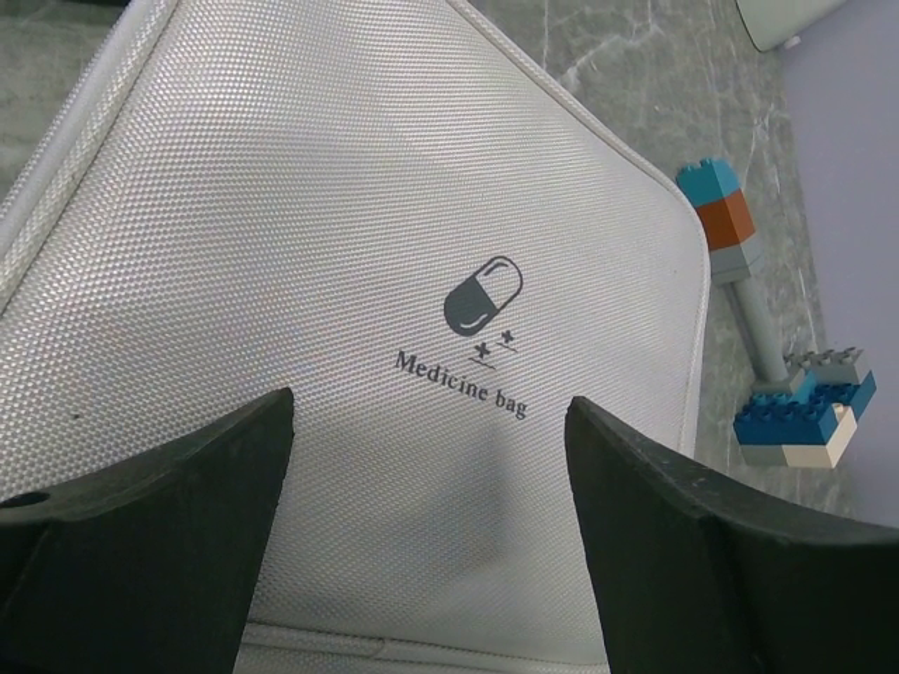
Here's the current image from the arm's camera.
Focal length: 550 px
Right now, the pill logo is 55mm from the gripper tips.
